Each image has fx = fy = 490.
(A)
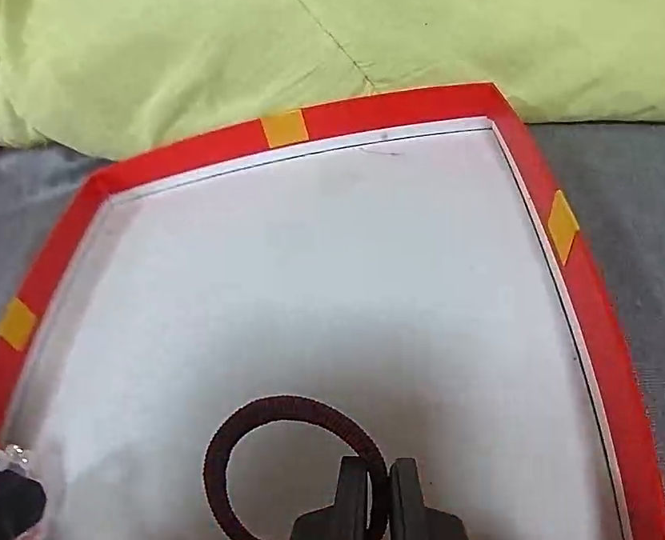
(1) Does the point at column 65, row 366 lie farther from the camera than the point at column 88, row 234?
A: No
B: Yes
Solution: A
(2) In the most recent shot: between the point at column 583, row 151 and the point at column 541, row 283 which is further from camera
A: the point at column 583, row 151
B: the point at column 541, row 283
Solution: A
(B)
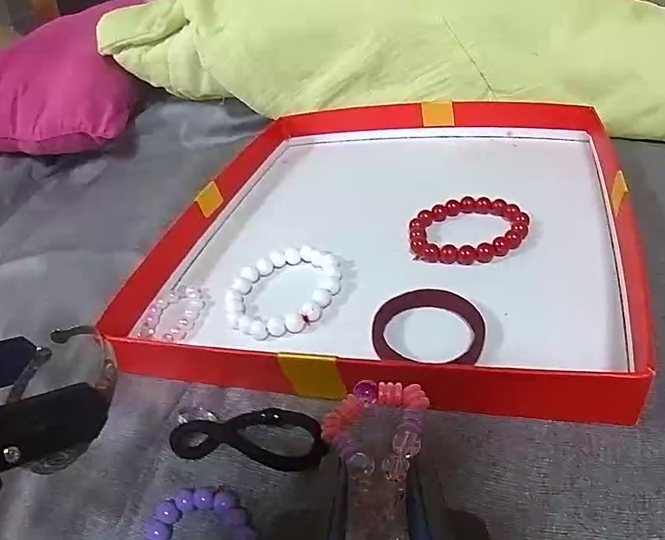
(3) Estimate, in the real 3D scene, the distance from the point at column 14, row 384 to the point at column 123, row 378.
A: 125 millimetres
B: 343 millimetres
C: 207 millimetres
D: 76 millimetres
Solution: D
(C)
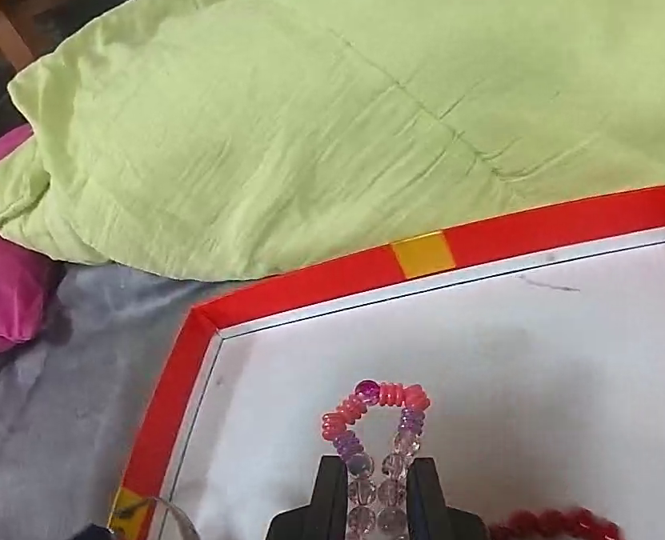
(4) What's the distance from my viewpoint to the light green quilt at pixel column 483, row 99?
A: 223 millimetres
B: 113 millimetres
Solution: A
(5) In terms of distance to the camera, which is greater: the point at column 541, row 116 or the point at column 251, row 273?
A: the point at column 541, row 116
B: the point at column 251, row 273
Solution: B
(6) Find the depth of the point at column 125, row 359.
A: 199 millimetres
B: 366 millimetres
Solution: B
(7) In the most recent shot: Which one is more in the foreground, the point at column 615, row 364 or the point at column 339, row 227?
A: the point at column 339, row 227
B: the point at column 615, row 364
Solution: B
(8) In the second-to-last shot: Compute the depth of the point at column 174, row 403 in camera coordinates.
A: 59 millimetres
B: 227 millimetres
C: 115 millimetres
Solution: B
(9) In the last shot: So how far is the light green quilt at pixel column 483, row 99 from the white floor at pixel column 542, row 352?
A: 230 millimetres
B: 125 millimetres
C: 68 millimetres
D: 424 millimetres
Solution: B
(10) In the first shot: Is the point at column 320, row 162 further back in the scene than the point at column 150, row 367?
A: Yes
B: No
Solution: A
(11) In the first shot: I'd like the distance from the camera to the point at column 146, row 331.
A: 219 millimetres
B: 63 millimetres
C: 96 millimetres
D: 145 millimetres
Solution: A
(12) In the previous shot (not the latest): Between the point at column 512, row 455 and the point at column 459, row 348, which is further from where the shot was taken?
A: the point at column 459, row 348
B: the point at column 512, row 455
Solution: A
